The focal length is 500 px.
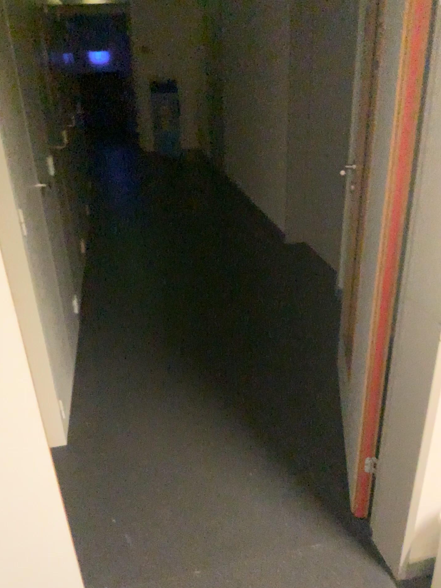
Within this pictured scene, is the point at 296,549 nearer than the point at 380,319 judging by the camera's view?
No

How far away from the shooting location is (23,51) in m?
2.32

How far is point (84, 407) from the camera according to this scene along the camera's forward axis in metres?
2.29

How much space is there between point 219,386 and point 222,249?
185 cm

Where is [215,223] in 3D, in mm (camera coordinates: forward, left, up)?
(4651, 51, 657)

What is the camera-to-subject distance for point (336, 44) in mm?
3052

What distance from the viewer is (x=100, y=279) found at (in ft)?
11.8

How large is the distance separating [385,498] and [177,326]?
170cm

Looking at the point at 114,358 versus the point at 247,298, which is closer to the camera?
the point at 114,358

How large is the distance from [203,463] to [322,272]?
193 centimetres

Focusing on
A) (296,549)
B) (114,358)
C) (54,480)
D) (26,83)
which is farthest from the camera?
(114,358)

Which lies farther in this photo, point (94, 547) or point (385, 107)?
point (94, 547)

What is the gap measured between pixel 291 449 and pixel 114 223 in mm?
3245

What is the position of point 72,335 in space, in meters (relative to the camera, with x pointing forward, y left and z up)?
(2.71, 0.80, -0.22)

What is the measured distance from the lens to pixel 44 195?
2.36 m

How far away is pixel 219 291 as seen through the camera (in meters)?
3.39

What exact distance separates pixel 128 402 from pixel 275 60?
294 centimetres

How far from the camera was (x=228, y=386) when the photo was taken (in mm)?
2410

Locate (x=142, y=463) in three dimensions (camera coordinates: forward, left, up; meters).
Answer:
(1.97, 0.30, -0.66)

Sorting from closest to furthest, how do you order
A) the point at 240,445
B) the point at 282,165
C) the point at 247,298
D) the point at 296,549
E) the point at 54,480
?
the point at 54,480, the point at 296,549, the point at 240,445, the point at 247,298, the point at 282,165

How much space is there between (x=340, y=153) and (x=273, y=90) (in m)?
1.17

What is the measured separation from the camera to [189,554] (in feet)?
5.27

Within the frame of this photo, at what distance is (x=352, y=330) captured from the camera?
153cm
